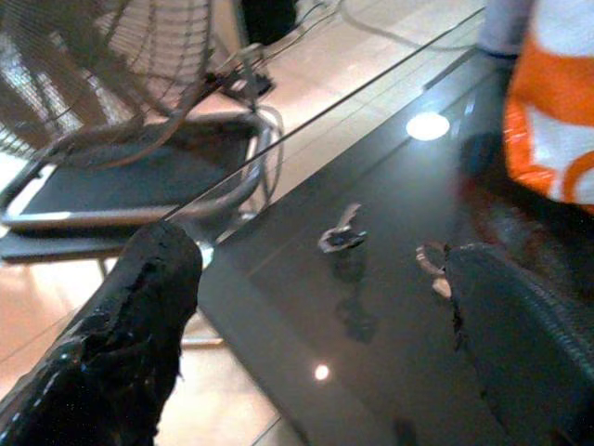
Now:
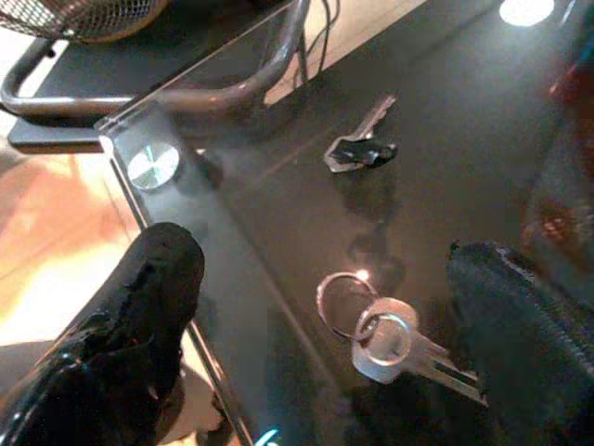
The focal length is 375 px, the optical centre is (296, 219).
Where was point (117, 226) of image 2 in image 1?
hidden
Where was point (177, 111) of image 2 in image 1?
[204, 219]
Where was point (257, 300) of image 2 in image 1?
[288, 340]
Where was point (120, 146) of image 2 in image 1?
hidden
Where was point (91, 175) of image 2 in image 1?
[44, 287]
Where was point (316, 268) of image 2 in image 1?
[325, 313]
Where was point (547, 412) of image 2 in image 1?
on the gripper
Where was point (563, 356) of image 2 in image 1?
on the gripper
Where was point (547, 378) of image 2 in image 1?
on the gripper
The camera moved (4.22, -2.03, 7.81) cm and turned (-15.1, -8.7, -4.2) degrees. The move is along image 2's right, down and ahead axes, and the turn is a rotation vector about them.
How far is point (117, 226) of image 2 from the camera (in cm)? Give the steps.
In image 1: hidden, so can't triangulate
Depth ≈ 90.4 cm
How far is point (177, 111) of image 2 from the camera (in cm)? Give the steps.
In image 1: (204, 219)
Lens distortion: small
Corrected for the turn = (204, 219) rotated by (15.1, 8.7, 4.2) degrees = (265, 114)
Parallax in x = 265 - 177 = 88 px
Pixels from centre = 265 - 296 = -31 px
Depth = (focal length * move right - pixels from centre * move ahead) / parallax = (375 * 4.22 - (-31) * 7.81) / 88 = (1582.5 - (-242.11)) / 88 = 1824.61 / 88 = 20.7 cm
